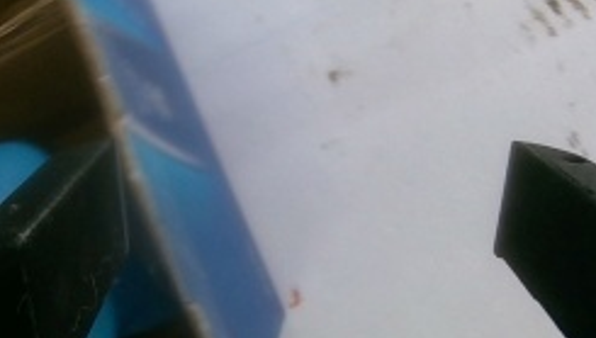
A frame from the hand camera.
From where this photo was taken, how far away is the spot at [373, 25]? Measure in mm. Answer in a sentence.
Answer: Along the camera's viewing axis, the spot at [373, 25] is 318 millimetres out.
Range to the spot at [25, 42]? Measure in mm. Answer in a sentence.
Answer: The z-distance from the camera to the spot at [25, 42] is 171 millimetres.
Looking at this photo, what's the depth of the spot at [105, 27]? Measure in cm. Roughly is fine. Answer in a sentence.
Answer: Measured from the camera, the spot at [105, 27] is 18 centimetres away.
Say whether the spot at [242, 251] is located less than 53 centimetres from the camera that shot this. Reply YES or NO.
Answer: YES
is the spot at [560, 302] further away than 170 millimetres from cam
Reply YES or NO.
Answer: NO
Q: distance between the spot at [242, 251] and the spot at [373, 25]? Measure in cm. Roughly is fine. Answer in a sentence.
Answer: The segment joining the spot at [242, 251] and the spot at [373, 25] has a length of 16 centimetres.
